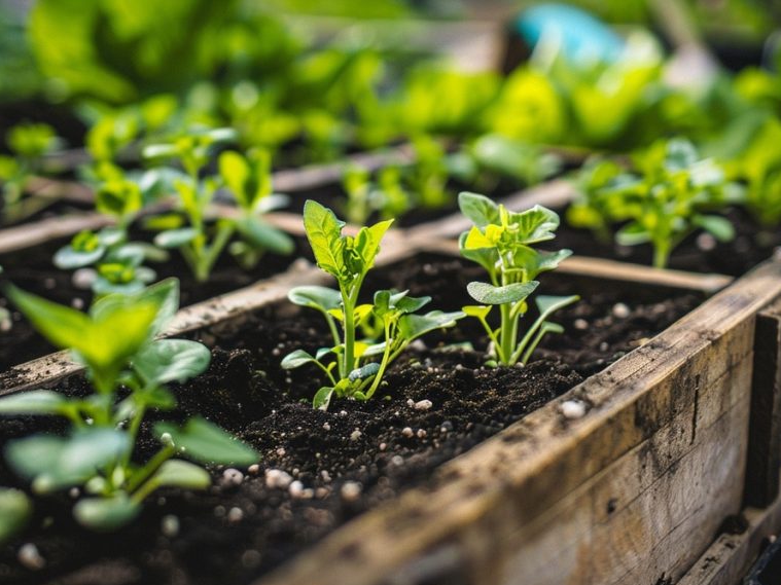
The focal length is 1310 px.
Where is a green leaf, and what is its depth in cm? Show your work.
Position in the image: (207, 442)
Endpoints: (154, 426), (257, 459)
Span in pixels = √((257 − 154)² + (459 − 426)²) = 108 px
Actual span ≈ 5.1 cm
Depth = focal length × actual span / span in pixels = 1310 × 5.1 / 108 = 61.9 cm
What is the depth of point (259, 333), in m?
0.88
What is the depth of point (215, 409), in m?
0.80
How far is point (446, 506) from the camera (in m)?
0.60
